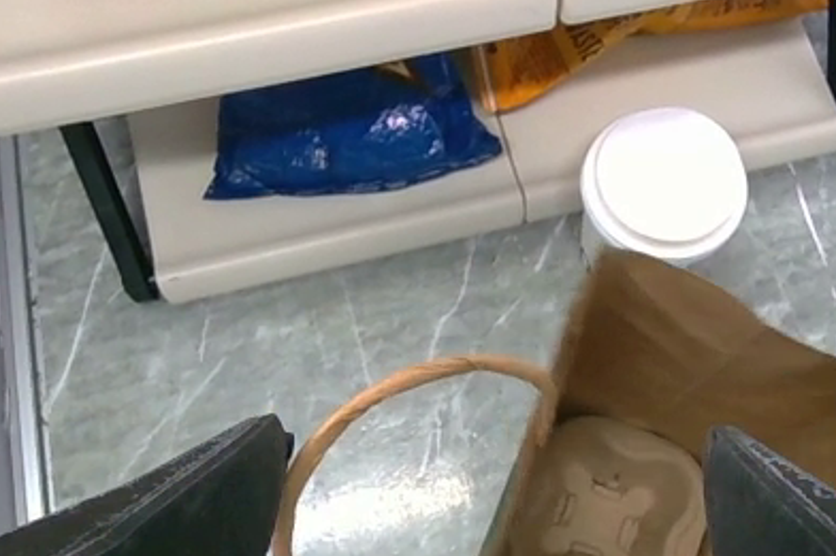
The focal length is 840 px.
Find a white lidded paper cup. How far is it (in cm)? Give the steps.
Position in the image: (664, 182)
Edges: (581, 186), (747, 186)
Apparent span = 747 - 581 = 166 px
Physical span ~ 8.8 cm
Distance = focal length * physical span / apparent span = 840 * 8.8 / 166 = 44.5 cm
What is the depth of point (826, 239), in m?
0.571
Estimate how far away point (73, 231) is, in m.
0.534
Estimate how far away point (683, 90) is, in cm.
56.7
